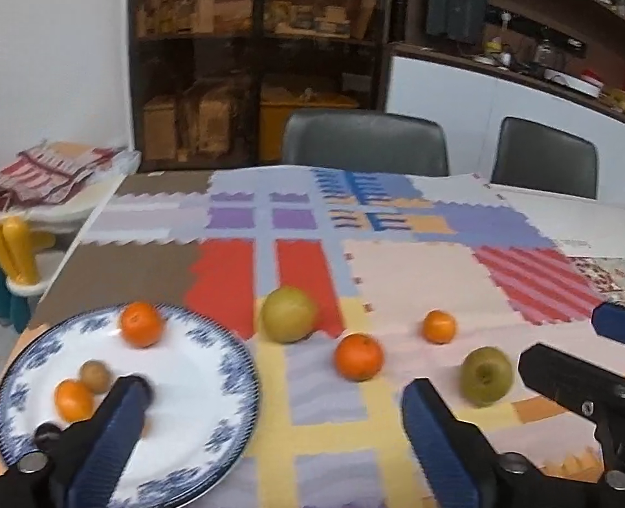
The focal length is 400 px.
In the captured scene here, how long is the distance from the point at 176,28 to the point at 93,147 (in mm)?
597

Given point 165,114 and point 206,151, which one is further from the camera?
point 206,151

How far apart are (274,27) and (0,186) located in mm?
1072

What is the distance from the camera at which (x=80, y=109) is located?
1386 mm

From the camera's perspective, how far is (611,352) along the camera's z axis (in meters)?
0.375

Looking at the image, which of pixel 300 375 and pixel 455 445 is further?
pixel 300 375

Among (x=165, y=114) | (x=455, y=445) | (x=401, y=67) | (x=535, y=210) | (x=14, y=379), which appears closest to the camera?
(x=455, y=445)

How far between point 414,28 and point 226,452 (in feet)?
5.467

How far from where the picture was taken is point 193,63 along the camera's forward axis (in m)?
1.269

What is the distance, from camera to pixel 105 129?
145.9 centimetres

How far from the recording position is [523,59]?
151.9 centimetres

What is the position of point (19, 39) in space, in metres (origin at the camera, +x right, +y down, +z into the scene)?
(-1.187, -0.935, 1.147)

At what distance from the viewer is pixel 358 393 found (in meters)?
0.311

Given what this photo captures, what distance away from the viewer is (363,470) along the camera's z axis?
250 millimetres

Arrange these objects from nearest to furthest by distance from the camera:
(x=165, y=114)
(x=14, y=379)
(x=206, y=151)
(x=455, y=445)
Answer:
(x=455, y=445)
(x=14, y=379)
(x=165, y=114)
(x=206, y=151)

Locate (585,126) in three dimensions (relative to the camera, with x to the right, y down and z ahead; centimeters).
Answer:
(113.2, -53.5, 129.8)

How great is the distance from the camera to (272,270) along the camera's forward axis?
448 mm

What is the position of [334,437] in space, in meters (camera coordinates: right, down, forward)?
(0.019, 0.135, 0.273)

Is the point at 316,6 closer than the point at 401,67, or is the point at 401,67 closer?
the point at 401,67

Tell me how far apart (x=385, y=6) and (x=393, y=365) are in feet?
4.000

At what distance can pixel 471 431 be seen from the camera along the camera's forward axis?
8.7cm

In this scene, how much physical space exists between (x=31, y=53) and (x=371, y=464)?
182.2 cm

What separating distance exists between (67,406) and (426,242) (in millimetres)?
475
